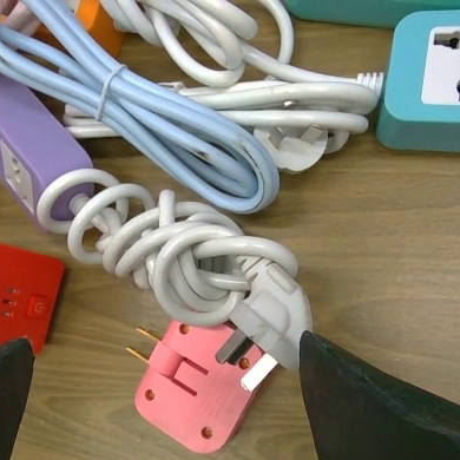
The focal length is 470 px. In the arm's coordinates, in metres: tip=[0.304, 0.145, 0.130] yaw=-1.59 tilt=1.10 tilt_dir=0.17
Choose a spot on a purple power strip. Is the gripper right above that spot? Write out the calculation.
Purple power strip: at (19, 138)
Going straight down, the gripper lands at: (209, 352)
Offset right in the picture ≈ -0.103 m
Offset up in the picture ≈ 0.117 m
Picture right, in the arm's axes = (cos(yaw), sin(yaw)) = (cos(-1.59), sin(-1.59)) = (-0.019, -1.000)
Picture up, in the arm's axes = (-sin(yaw), cos(yaw)) = (1.000, -0.019)
Move = offset right × picture right + offset up × picture up = -0.103 × (-0.019, -1.000) + 0.117 × (1.000, -0.019) = (0.119, 0.101) m
Target = tip + move = (0.304, 0.145) + (0.119, 0.101) = (0.423, 0.246) m
Length of the move = √(0.119² + 0.101²) = 0.156 m
Lined up (within 0.02 m)? 0.156 ≥ 0.02, so no
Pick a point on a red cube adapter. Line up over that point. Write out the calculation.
Red cube adapter: at (14, 306)
Going straight down, the gripper lands at: (209, 352)
Offset right in the picture ≈ -0.120 m
Offset up in the picture ≈ 0.031 m
Picture right, in the arm's axes = (cos(yaw), sin(yaw)) = (cos(-1.59), sin(-1.59)) = (-0.019, -1.000)
Picture up, in the arm's axes = (-sin(yaw), cos(yaw)) = (1.000, -0.019)
Move = offset right × picture right + offset up × picture up = -0.120 × (-0.019, -1.000) + 0.031 × (1.000, -0.019) = (0.033, 0.119) m
Target = tip + move = (0.304, 0.145) + (0.033, 0.119) = (0.337, 0.264) m
Length of the move = √(0.033² + 0.119²) = 0.123 m
Already lined up (within 0.02 m)? 0.123 ≥ 0.02, so no
